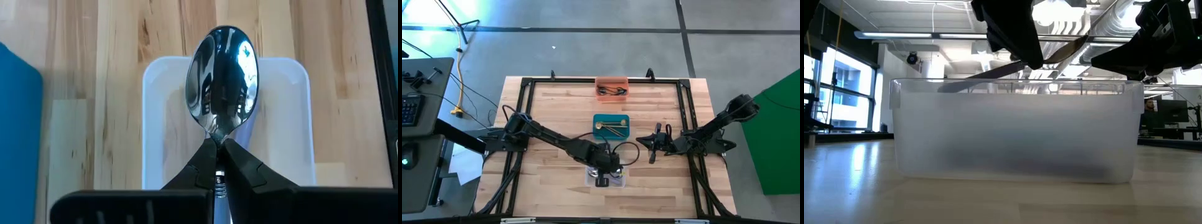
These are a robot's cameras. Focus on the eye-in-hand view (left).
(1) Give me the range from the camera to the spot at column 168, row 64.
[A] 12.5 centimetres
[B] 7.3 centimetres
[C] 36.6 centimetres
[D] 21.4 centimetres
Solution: D
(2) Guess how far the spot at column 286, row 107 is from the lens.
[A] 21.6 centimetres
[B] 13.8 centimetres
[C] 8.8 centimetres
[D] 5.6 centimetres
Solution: A
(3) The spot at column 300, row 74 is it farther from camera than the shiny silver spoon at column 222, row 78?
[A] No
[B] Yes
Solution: B
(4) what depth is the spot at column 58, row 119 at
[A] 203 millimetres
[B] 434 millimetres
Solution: A
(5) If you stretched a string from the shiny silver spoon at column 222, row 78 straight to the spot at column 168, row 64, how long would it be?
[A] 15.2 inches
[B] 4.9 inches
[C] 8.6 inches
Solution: B
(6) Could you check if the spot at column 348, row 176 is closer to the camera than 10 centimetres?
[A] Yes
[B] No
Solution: B
